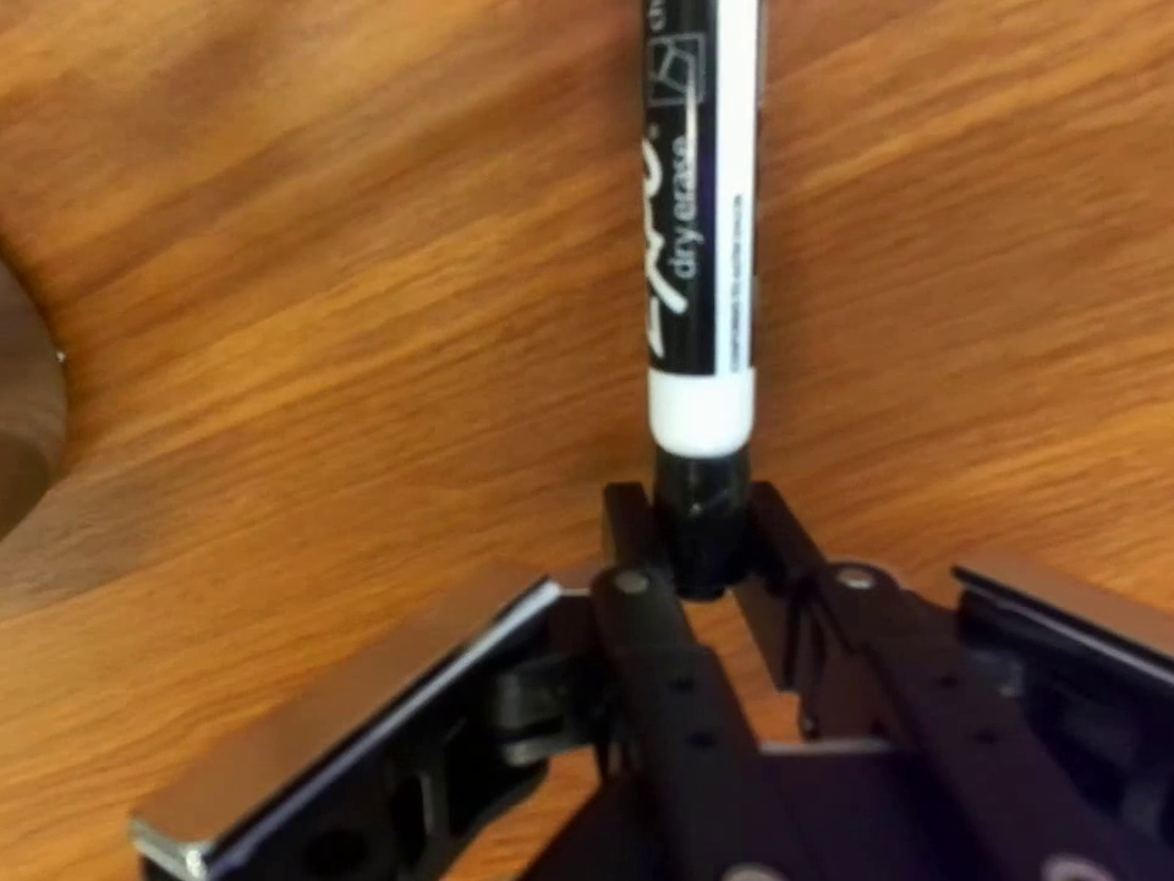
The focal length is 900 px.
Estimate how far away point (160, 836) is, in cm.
8.3
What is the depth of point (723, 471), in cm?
15.1
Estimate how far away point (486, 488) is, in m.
0.193
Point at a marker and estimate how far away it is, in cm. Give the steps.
Location: (701, 222)
Endpoints: (648, 298), (753, 298)
Size in pixels = 753 - 648 = 105 px
Physical size: about 1.6 cm
Distance = focal length * physical size / size in pixels = 900 * 1.6 / 105 = 13.7 cm
